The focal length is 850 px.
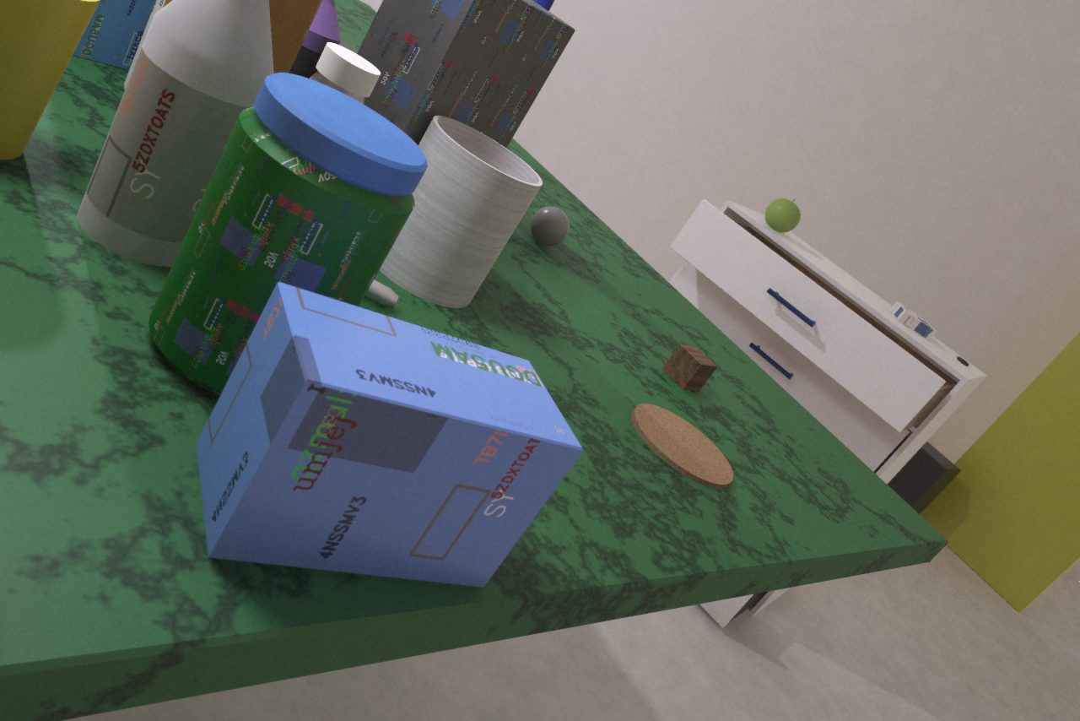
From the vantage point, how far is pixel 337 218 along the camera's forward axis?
0.336m

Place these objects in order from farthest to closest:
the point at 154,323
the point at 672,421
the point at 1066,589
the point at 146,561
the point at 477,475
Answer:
1. the point at 1066,589
2. the point at 672,421
3. the point at 154,323
4. the point at 477,475
5. the point at 146,561

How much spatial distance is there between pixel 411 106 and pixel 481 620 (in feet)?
1.164

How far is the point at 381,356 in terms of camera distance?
0.305 m

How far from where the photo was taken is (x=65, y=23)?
1.324 feet

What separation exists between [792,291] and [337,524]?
1563mm

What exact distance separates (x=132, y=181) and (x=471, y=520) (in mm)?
235

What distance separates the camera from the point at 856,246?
123.32 inches

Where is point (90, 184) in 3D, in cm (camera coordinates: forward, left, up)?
(41.9, 22.2, 8.7)

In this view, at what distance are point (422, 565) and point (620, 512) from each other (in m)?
0.176

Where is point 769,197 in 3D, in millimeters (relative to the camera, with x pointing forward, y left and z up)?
(3026, -819, 581)

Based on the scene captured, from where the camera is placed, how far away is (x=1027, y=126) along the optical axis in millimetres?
2968

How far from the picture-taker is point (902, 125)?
293.8 centimetres

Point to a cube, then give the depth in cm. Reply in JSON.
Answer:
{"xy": [689, 367], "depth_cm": 73.3}

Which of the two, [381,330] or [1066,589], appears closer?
[381,330]

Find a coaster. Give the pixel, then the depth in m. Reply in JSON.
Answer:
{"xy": [682, 446], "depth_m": 0.615}

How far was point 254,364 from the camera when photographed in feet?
1.006

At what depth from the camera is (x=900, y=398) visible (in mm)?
1626
